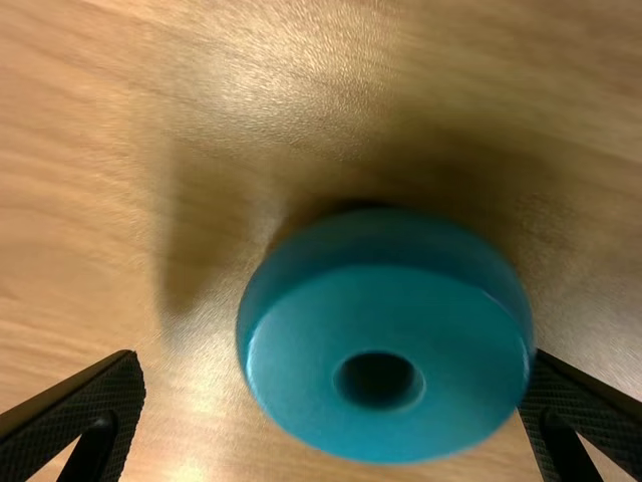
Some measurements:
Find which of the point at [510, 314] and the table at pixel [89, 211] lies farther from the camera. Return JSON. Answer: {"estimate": "table at pixel [89, 211]"}
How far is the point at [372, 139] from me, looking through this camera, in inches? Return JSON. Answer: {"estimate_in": 2.8}
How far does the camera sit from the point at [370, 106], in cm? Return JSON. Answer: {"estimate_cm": 6.9}
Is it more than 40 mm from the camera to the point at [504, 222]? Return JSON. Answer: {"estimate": true}
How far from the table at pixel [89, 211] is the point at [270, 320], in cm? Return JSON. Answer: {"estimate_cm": 5.0}
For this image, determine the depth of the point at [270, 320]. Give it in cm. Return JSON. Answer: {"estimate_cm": 7.1}
